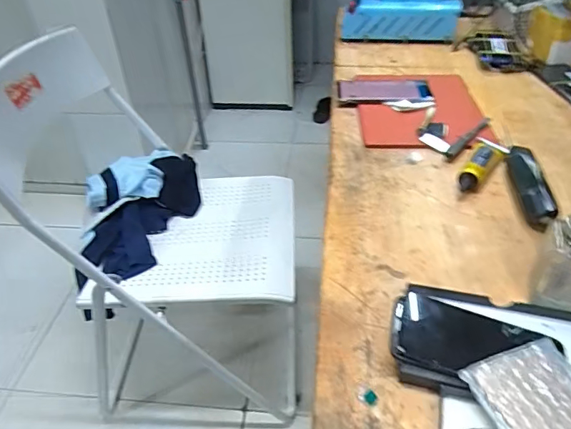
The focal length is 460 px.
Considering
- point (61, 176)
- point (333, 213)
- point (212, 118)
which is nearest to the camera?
point (333, 213)

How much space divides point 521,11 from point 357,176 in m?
0.566

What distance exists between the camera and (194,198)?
3.440 feet

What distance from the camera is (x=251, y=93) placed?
211.2cm

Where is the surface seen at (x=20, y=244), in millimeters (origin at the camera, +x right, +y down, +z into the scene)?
(-830, 94, 1457)

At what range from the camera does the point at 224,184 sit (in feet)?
3.610

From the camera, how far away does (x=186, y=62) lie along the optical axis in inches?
71.37

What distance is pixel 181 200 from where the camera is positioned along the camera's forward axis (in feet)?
3.363

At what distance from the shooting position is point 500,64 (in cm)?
84.5

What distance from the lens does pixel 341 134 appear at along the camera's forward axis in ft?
2.381

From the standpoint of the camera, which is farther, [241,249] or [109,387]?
[109,387]

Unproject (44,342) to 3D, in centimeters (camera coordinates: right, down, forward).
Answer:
(-62.6, 33.2, 122.8)

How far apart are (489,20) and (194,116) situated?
137.6cm

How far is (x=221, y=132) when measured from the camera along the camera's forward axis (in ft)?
6.536

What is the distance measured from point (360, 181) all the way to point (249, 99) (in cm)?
161.0

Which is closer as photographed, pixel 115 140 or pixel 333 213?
pixel 333 213

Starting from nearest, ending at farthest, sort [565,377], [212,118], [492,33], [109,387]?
[565,377]
[492,33]
[109,387]
[212,118]

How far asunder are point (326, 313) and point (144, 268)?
1.772 ft

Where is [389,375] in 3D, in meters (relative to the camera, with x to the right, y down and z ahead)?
(0.091, 0.140, 0.416)

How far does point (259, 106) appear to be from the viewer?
213.9cm

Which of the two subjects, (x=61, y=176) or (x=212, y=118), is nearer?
(x=61, y=176)

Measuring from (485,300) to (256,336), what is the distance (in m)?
0.875

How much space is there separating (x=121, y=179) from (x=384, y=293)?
26.66 inches
